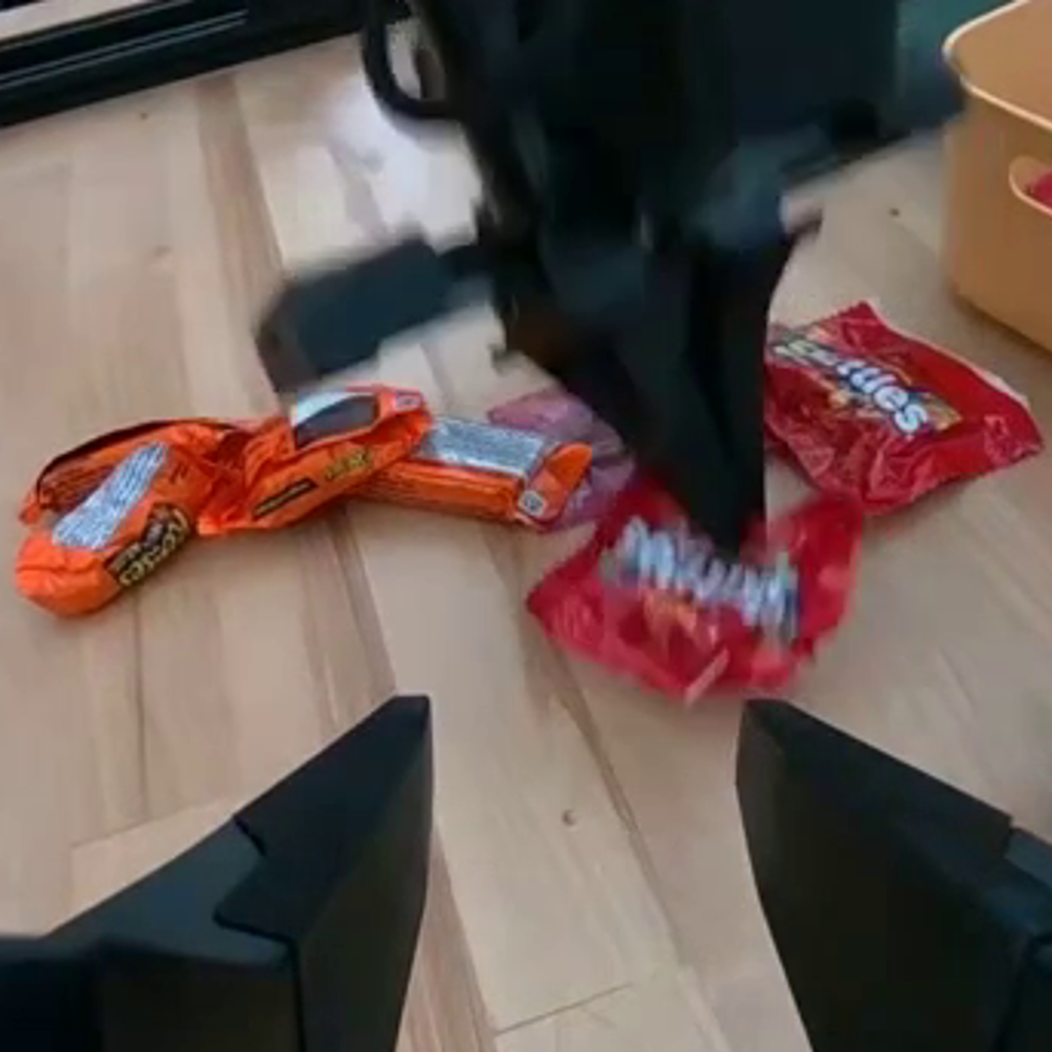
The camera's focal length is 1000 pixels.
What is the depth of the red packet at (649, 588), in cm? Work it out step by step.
True size ≈ 7.9 cm
Opposite edges: (543, 578), (845, 607)
Apparent size = √((845 − 543)² + (607 − 578)²) = 303 px
Depth = focal length × true size ÷ apparent size = 1000 × 7.9 ÷ 303 = 26.1 cm
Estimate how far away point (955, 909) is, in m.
0.066
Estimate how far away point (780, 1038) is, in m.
0.209
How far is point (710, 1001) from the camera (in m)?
0.216
